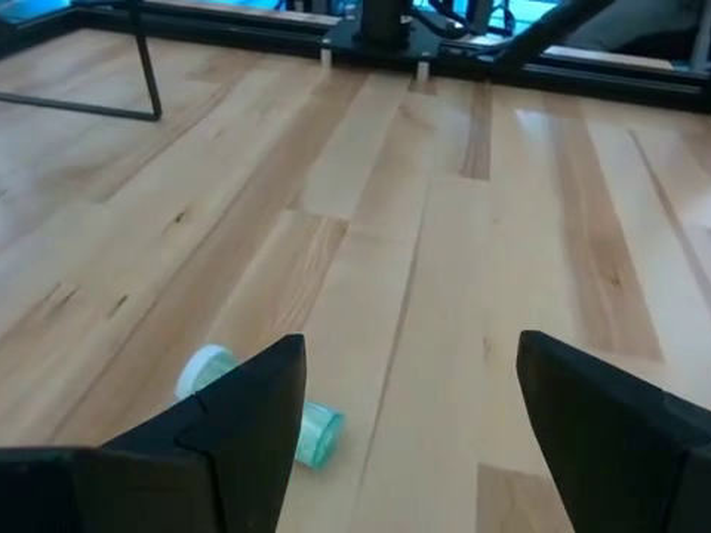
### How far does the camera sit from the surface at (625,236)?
0.312 metres

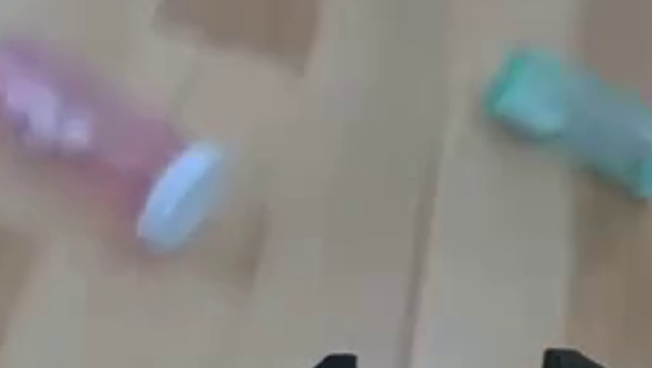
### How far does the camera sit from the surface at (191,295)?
0.195 metres

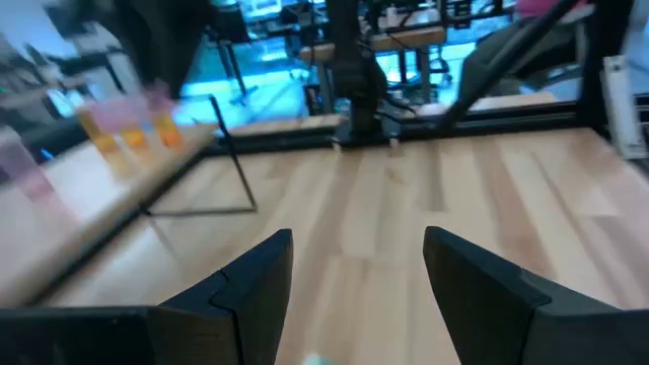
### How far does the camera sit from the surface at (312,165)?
0.592 metres

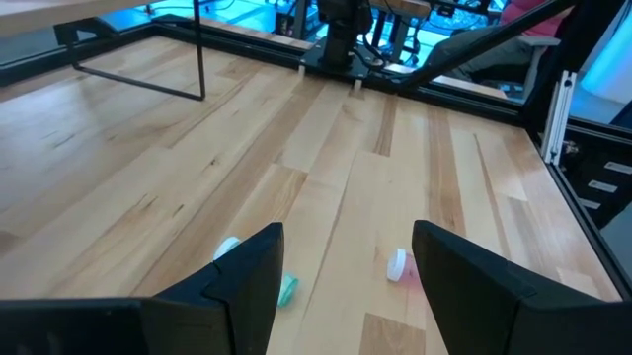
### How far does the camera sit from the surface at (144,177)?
0.316 metres

